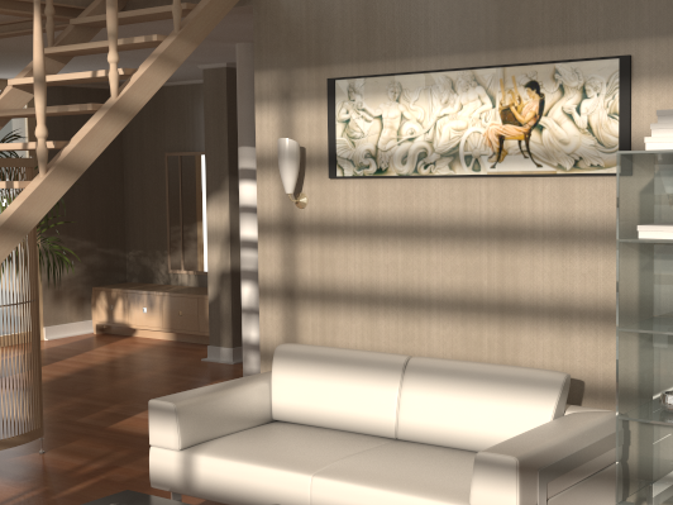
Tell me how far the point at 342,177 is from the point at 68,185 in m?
1.36

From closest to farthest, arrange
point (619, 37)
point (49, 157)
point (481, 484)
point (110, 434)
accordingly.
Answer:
point (481, 484) < point (619, 37) < point (110, 434) < point (49, 157)

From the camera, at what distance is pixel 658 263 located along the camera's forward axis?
14.1 feet

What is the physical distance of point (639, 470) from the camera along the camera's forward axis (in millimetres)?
4262

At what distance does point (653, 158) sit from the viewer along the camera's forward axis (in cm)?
427

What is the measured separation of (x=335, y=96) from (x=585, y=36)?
1295mm

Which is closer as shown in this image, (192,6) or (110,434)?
(192,6)

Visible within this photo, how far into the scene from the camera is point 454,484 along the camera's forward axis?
4126 mm

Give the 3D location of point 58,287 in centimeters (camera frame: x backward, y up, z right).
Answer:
(-1055, -34, -263)

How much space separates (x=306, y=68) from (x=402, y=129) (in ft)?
2.15

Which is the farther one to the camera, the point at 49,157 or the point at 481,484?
the point at 49,157

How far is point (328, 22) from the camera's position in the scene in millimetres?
5484

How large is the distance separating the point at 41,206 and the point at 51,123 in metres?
5.99

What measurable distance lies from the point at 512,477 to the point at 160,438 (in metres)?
1.67

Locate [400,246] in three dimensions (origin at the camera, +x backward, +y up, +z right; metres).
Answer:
(-5.33, 0.03, 0.30)

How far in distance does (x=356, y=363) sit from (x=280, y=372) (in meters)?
0.42

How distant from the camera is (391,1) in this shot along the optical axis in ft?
17.3

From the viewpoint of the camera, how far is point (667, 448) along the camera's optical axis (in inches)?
171

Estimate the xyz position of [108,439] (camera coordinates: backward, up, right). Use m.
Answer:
(-6.51, -1.09, -1.33)

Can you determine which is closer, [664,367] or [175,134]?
[664,367]

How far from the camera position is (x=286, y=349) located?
523cm

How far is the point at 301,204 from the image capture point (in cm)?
563

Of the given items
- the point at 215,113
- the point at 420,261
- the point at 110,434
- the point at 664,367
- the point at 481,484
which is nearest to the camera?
the point at 481,484
